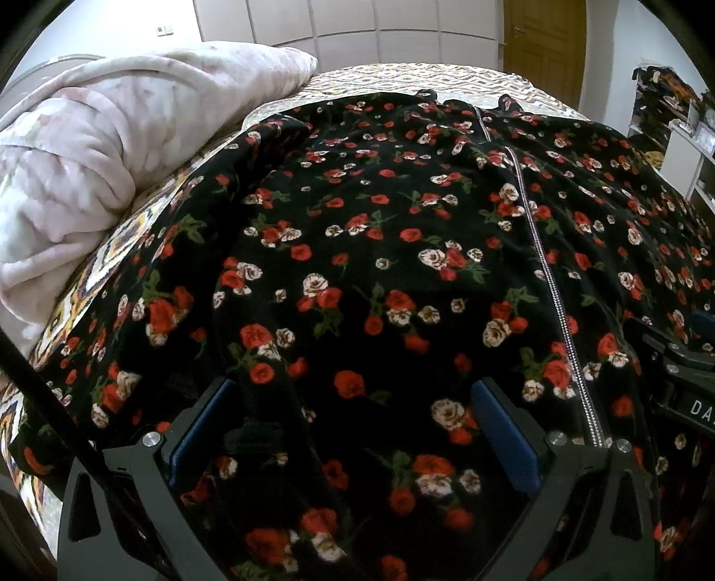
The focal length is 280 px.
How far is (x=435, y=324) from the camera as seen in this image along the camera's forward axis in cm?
12.0

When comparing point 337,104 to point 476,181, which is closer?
point 476,181

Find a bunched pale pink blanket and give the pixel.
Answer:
[81, 179]

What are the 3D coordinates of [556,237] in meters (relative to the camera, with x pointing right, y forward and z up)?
(0.132, 0.141, 0.041)

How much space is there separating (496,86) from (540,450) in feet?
3.154

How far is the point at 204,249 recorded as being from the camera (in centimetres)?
12.1

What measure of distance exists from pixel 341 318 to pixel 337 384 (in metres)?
0.031

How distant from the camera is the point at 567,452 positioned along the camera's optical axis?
0.049 metres

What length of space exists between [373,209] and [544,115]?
0.291m

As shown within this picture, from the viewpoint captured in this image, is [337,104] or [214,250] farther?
[337,104]

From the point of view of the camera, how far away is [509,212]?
0.510 ft

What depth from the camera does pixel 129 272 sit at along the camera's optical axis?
13.9 cm

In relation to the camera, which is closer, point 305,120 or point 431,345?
point 431,345

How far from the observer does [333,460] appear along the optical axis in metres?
0.089

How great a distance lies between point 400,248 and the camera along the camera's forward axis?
14.9 cm

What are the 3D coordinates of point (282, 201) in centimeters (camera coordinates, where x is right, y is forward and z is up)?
(-5.4, 19.1, 7.3)

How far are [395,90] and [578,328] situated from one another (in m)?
0.648

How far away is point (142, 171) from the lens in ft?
0.919

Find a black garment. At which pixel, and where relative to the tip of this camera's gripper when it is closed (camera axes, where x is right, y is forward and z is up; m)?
(379, 268), offset (0.013, 0.011, 0.050)
